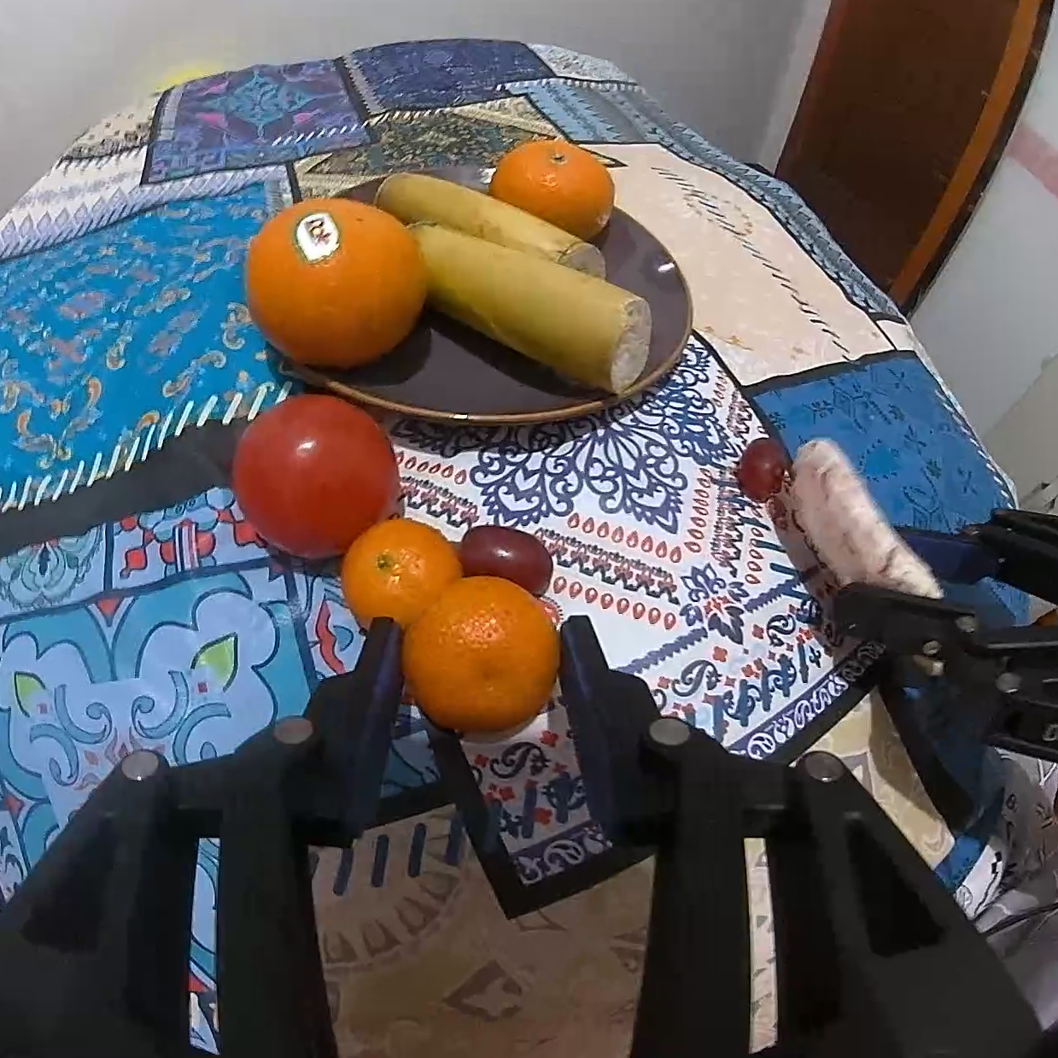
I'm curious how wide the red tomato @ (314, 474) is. 4.7 centimeters
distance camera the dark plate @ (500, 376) 19.9 centimeters
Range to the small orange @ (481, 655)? 10.6 centimeters
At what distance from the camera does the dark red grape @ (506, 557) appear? 14.7 centimeters
